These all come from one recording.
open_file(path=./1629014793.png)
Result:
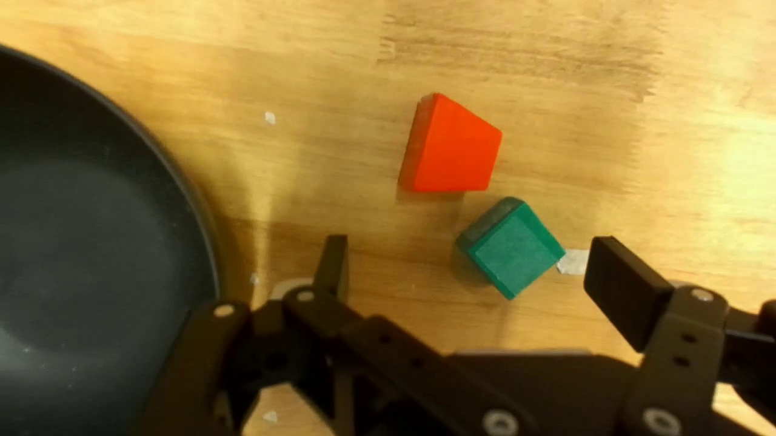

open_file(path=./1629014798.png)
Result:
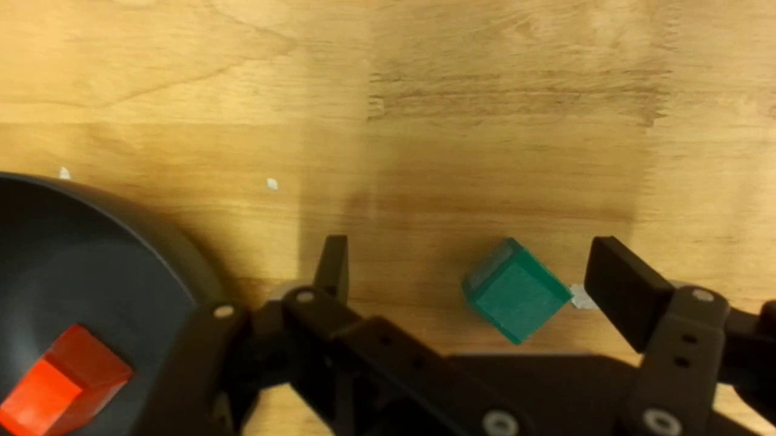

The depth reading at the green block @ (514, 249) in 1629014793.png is 0.198 m.
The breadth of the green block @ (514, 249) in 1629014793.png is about 0.035 m.
